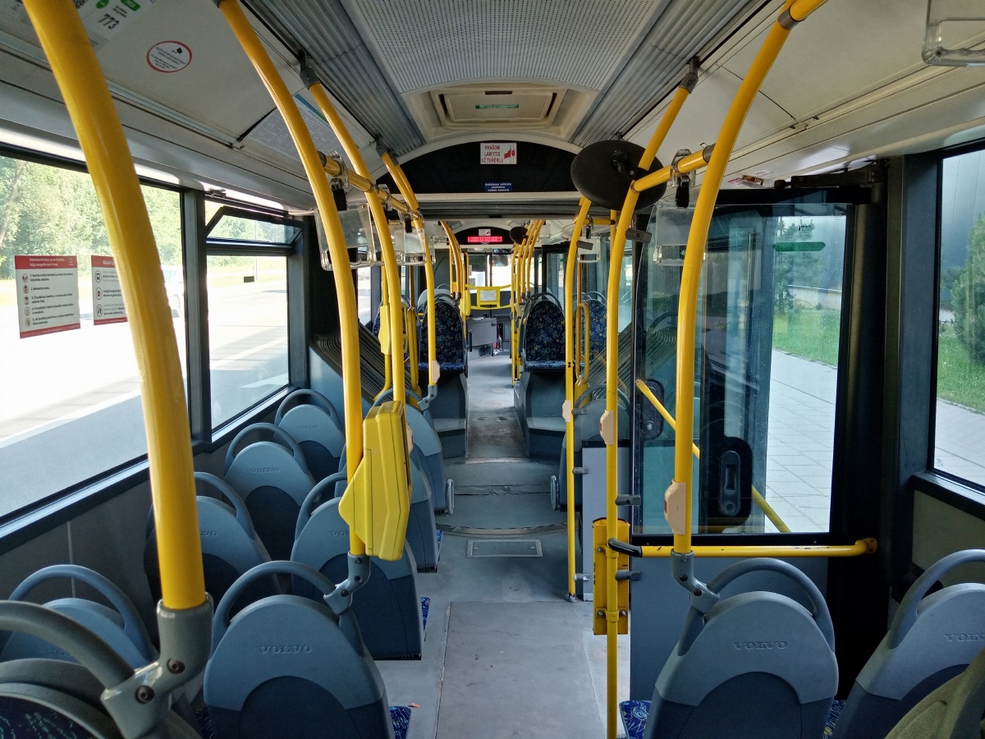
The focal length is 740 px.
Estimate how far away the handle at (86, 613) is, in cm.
167.3
